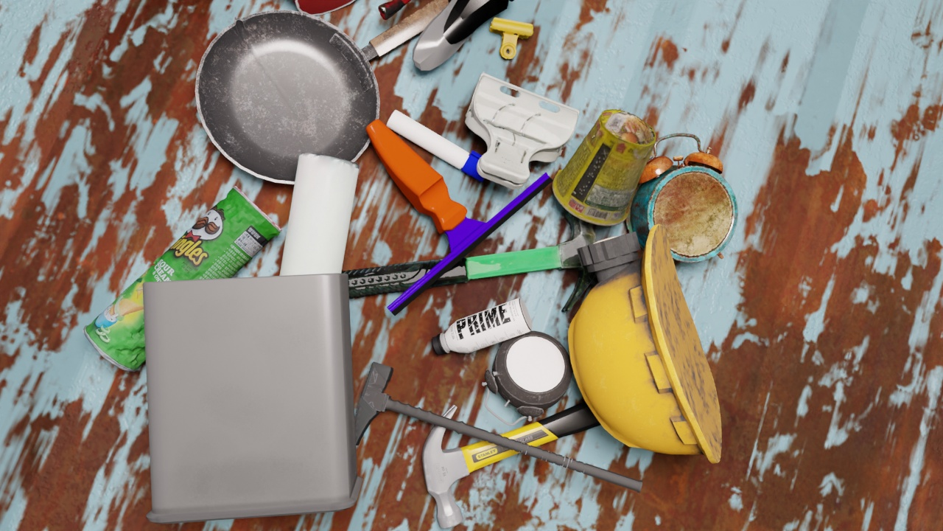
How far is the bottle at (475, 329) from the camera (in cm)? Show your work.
Edges: (432, 348), (528, 313)
Actual span across the view: about 11.8 cm
Span in pixels = sqrt((528 - 432)^2 + (348 - 313)^2) = 102 px
Focal length: about 680 px
Distance from the camera = focal length * actual span / span in pixels = 680 * 11.8 / 102 = 78.7 cm
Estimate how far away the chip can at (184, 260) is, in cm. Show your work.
Edges: (102, 357), (257, 207)
Actual span across the view: about 23.6 cm
Span in pixels = sqrt((257 - 102)^2 + (357 - 207)^2) = 216 px
Distance from the camera = focal length * actual span / span in pixels = 680 * 23.6 / 216 = 74.3 cm
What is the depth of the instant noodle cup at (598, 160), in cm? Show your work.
Edges: (626, 111), (582, 220)
Actual span across the view: about 13.5 cm
Span in pixels = sqrt((626 - 582)^2 + (220 - 111)^2) = 118 px
Distance from the camera = focal length * actual span / span in pixels = 680 * 13.5 / 118 = 77.8 cm
